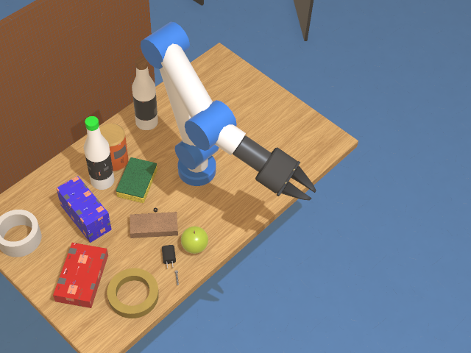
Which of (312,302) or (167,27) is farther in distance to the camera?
(312,302)

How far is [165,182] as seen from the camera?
1.88 metres

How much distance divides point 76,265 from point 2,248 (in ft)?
0.60

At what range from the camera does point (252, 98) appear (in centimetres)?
205.6

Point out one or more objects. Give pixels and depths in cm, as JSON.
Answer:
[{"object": "can", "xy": [115, 145], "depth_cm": 180.7}, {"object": "sponge", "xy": [137, 180], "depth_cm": 184.0}]

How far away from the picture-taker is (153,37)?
1.59m

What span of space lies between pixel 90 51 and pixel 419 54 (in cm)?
169.9

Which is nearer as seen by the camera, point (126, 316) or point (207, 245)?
point (126, 316)

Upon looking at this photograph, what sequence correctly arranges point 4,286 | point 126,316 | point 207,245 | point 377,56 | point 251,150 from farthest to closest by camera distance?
point 377,56
point 4,286
point 207,245
point 126,316
point 251,150

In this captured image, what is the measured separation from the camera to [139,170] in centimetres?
185.9

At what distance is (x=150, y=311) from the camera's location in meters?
1.66

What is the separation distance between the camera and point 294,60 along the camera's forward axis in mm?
3318

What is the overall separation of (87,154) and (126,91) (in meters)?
0.85

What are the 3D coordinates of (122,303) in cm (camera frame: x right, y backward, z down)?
(-25.3, -164.6, 28.4)

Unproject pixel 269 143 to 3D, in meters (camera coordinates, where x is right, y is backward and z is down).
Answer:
(0.091, -1.965, -0.089)

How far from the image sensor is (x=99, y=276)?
66.54 inches

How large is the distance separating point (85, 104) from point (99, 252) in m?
0.85

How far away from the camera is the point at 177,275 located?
171.4 cm
